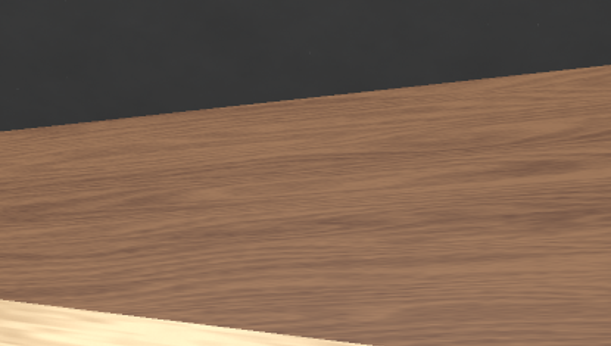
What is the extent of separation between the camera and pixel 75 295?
1.451ft

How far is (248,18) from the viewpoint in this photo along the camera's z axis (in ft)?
2.347

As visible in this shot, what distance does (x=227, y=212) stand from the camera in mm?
453

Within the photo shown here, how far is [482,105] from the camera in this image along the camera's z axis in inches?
18.05

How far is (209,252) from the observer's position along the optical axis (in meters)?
0.440

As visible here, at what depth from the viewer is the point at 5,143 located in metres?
0.521

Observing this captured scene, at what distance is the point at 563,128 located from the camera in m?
0.438

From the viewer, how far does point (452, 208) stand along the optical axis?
424 mm

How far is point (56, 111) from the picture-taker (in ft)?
2.685
